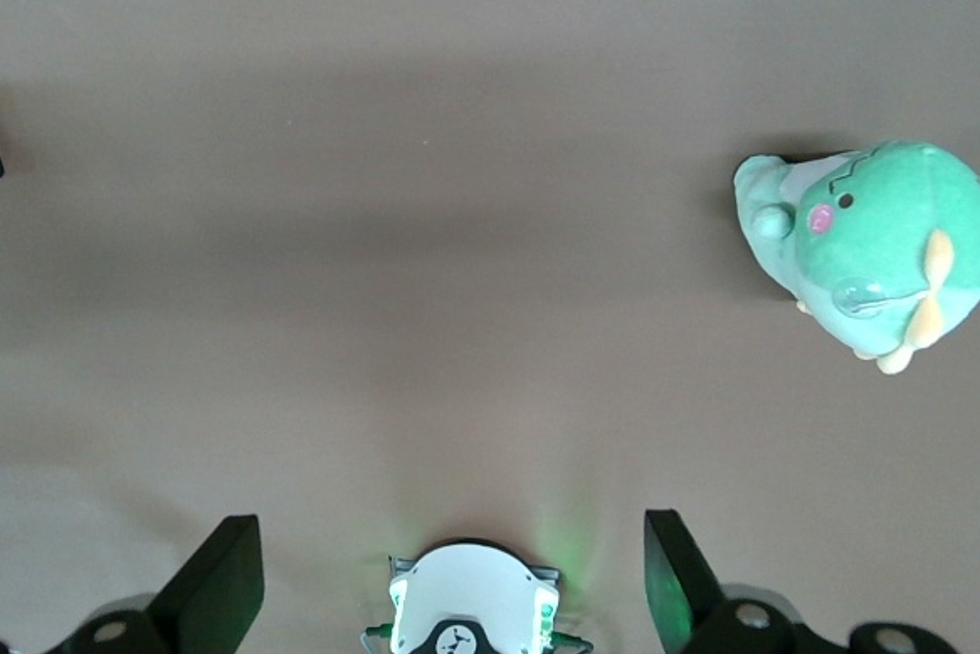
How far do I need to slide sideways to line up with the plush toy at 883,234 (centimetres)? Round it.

right by 22

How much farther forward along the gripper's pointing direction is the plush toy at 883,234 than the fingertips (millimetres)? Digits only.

186

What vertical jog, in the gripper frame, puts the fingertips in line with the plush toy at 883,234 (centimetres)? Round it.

up by 7

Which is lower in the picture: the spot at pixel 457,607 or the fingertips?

the spot at pixel 457,607

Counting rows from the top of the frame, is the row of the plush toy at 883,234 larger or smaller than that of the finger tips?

smaller

